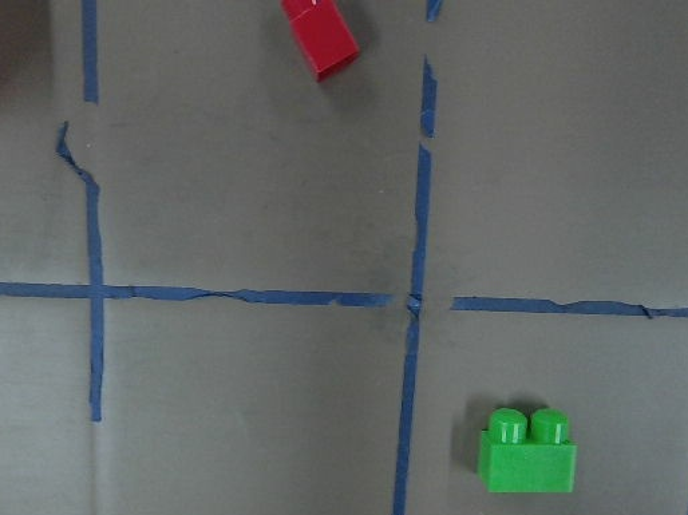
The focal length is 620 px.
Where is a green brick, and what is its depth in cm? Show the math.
Pixel: (534, 460)
Edge pixels: (481, 450), (576, 450)
Span in the image = 576 - 481 = 95 px
True span ≈ 6.9 cm
Depth = focal length * true span / span in the image = 620 * 6.9 / 95 = 45.0 cm
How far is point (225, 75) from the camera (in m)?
0.434
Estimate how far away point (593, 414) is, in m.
0.483
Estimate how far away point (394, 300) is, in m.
0.465
